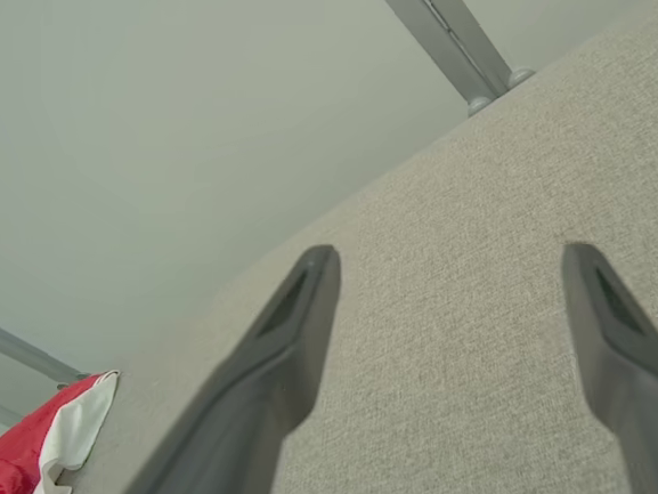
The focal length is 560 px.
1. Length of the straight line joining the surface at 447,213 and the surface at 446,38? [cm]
41.1 centimetres
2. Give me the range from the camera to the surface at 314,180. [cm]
82.9 centimetres
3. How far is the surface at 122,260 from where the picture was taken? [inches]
39.0 inches
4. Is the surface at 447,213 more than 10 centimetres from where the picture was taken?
Yes
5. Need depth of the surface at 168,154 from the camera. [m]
0.837 metres
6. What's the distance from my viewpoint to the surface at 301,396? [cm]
8.6 centimetres
